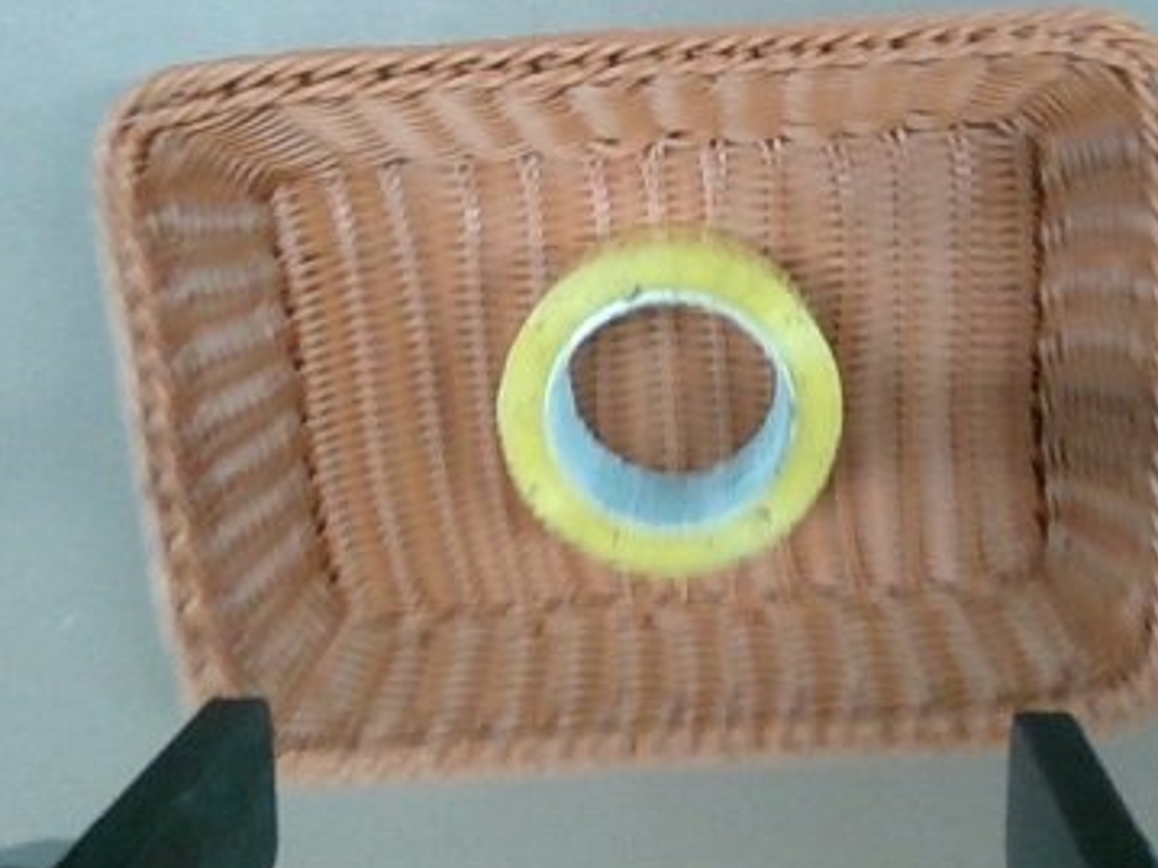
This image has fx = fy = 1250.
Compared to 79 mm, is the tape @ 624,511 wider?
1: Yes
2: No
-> 1
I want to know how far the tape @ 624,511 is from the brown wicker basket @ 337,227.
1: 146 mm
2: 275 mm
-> 1
